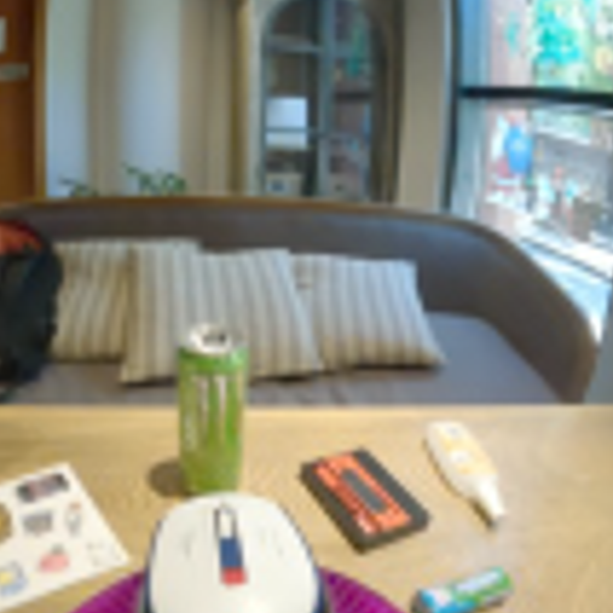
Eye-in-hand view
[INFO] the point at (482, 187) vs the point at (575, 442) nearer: point at (575, 442)
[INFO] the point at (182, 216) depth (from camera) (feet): 4.8
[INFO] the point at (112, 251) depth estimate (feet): 4.5
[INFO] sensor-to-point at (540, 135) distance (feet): 6.1
